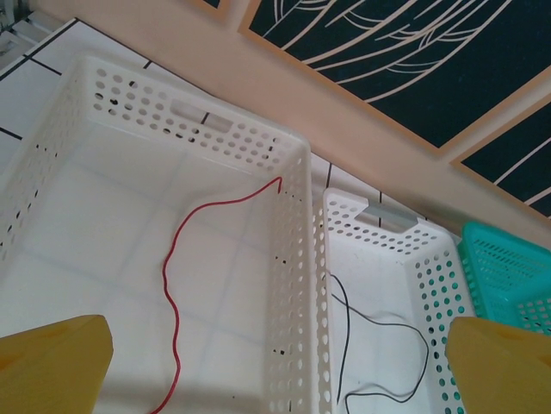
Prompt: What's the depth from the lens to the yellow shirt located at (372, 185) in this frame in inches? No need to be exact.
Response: I can't tell, because I don't see any yellow shirt.

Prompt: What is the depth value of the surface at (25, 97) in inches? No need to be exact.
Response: Its depth is about 14in.

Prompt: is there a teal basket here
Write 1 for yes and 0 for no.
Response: 1

